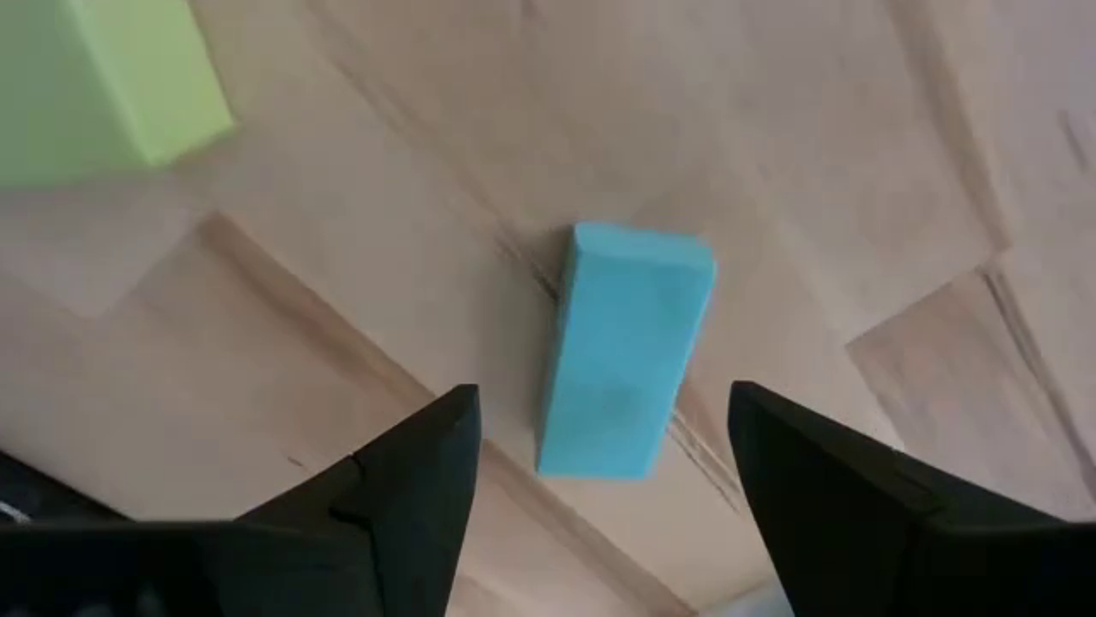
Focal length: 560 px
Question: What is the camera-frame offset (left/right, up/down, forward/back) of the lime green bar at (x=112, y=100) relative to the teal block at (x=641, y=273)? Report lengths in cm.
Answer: Left: 7.7 cm / up: 2.1 cm / back: 3.7 cm

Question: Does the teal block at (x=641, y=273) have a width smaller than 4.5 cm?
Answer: Yes

